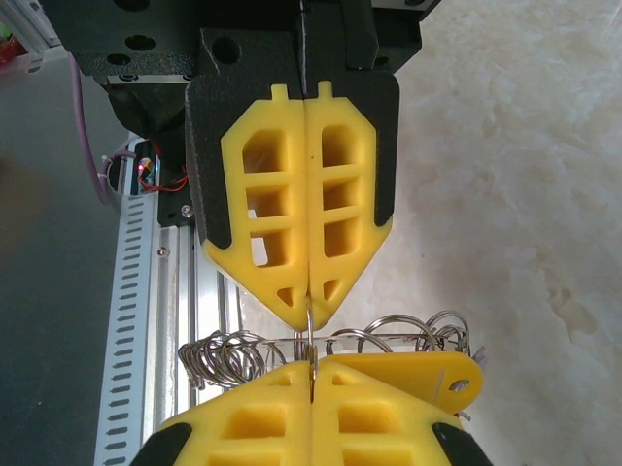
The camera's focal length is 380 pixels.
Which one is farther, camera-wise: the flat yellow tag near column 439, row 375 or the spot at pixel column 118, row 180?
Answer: The farther one is the spot at pixel column 118, row 180.
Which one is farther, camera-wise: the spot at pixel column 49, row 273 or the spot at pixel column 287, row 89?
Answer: The farther one is the spot at pixel column 49, row 273.
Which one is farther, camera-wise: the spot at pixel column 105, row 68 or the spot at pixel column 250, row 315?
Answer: The farther one is the spot at pixel column 250, row 315.
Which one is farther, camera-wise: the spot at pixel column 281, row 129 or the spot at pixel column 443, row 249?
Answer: The farther one is the spot at pixel column 443, row 249.
